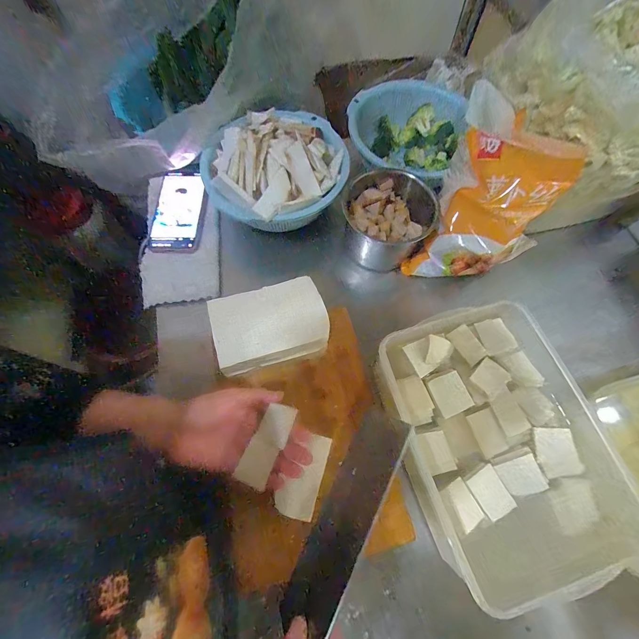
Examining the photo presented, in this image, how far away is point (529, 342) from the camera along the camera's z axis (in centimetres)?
38.5

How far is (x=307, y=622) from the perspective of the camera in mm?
222

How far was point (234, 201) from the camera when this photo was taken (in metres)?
0.439

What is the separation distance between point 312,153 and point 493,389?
1.308 ft

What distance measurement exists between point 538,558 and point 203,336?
0.472m

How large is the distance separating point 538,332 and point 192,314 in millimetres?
469

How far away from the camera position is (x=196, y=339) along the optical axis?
46.2 cm

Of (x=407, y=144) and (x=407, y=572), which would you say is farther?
(x=407, y=144)

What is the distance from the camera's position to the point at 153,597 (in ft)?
0.673

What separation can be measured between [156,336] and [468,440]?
441 mm

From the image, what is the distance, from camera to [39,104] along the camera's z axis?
0.507m

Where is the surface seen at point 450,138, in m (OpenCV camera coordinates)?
(0.233, -0.321, 0.558)

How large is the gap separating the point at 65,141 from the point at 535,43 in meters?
0.728

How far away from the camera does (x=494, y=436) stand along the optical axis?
35.1cm

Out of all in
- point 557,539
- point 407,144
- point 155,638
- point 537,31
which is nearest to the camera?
point 155,638

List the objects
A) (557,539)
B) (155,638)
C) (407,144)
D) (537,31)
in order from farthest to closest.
1. (407,144)
2. (537,31)
3. (557,539)
4. (155,638)

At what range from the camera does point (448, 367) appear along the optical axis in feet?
1.231

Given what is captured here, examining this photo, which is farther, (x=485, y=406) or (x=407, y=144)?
(x=407, y=144)

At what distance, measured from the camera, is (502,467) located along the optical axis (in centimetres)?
34.0

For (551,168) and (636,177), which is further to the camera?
(636,177)

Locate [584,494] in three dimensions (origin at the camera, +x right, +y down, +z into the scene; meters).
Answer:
(0.283, 0.187, 0.336)

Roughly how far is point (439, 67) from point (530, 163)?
0.752 m

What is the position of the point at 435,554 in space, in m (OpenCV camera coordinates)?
(0.131, 0.266, 0.357)
